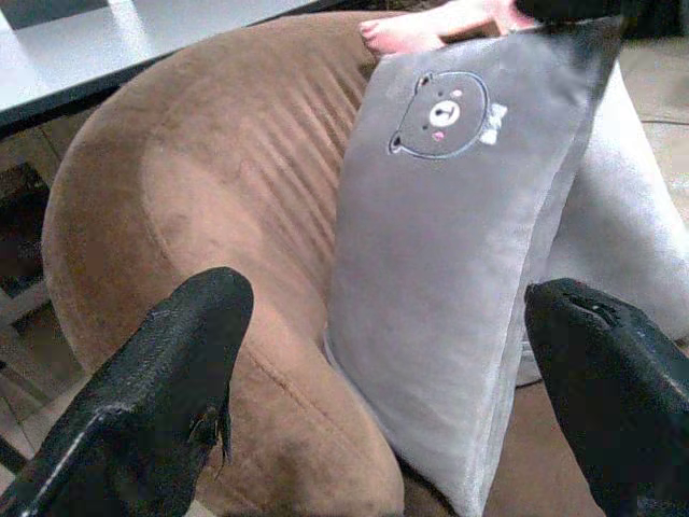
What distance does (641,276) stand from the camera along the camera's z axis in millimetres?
457

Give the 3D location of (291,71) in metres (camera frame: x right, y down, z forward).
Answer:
(-0.084, -0.258, 0.596)

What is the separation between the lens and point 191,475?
0.243 ft

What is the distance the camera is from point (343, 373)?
0.455 m

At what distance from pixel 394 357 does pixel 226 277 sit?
12.83 inches

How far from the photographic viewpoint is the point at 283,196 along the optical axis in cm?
53.9

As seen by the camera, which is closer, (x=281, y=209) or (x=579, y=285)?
(x=579, y=285)

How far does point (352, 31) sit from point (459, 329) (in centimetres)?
51.8

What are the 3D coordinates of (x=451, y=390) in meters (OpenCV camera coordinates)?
(0.085, 0.113, 0.378)

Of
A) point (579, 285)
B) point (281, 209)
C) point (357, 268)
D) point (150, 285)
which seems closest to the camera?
point (579, 285)

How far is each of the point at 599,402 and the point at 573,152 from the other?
28.7cm

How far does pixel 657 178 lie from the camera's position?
0.477 m

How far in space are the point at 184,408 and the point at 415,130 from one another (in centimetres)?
33.9

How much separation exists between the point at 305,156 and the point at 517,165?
32.4cm

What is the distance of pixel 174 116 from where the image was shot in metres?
0.468

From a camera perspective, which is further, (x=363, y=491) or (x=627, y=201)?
(x=627, y=201)

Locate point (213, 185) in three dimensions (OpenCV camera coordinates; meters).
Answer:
(-0.144, -0.077, 0.453)

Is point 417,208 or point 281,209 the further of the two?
point 281,209

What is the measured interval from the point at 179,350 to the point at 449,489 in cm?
40.9

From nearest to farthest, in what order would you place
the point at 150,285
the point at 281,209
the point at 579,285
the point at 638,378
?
the point at 638,378, the point at 579,285, the point at 150,285, the point at 281,209

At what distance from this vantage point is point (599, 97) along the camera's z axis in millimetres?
303

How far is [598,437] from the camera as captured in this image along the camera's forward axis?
74mm

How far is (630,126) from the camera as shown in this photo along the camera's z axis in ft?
1.550
